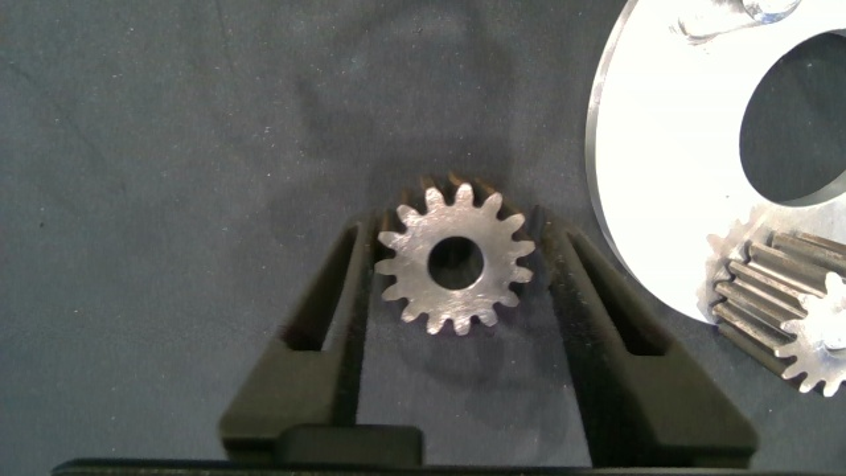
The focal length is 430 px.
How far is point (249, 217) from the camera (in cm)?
13.0
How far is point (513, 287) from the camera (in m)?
0.14
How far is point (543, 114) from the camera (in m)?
0.13
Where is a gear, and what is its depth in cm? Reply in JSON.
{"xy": [465, 222], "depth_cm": 11.7}
